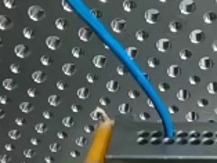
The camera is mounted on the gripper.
From the lens, the boxy grey connector at (181,158) is about ten centimetres away.
From the lens, the spot at (49,159) is about thirty-one centimetres away.
From the lens, the spot at (112,161) is about ten centimetres away.
